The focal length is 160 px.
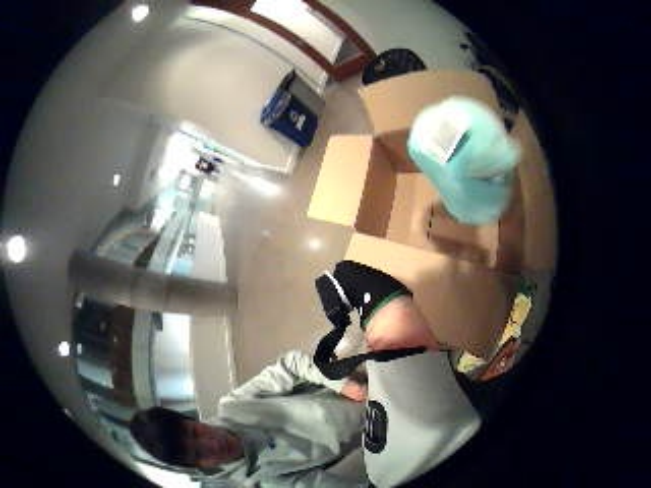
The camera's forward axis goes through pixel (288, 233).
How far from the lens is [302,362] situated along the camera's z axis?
48.5cm
